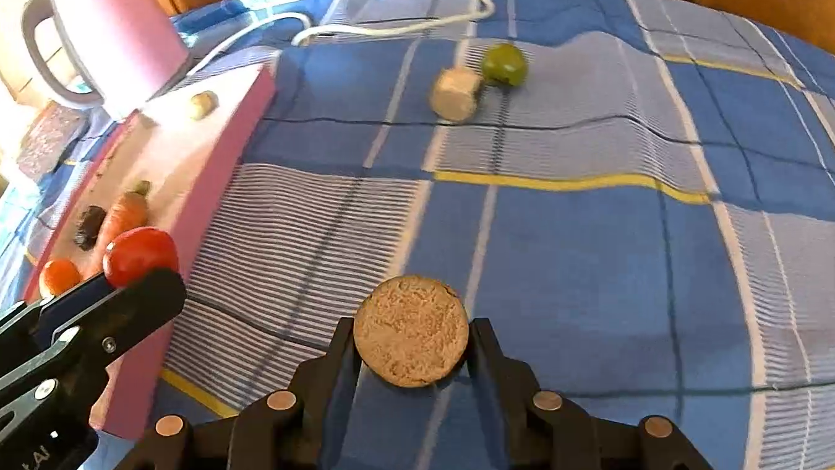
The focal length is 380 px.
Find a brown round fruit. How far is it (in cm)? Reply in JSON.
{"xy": [412, 329], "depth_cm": 10.6}
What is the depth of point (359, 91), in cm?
27.7
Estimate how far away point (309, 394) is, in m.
0.081
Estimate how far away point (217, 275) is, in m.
0.198
